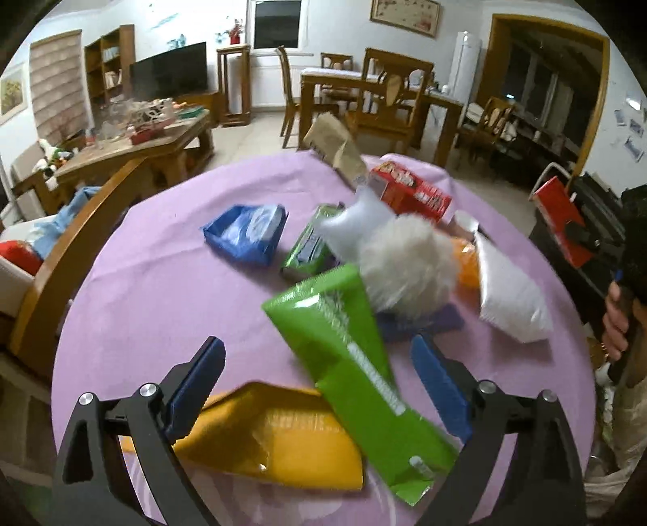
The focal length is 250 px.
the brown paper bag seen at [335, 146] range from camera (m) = 0.296
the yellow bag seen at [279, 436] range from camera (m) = 0.110
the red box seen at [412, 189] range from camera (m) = 0.224
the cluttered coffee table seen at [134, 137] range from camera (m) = 1.191
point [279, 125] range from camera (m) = 2.644
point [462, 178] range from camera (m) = 2.150
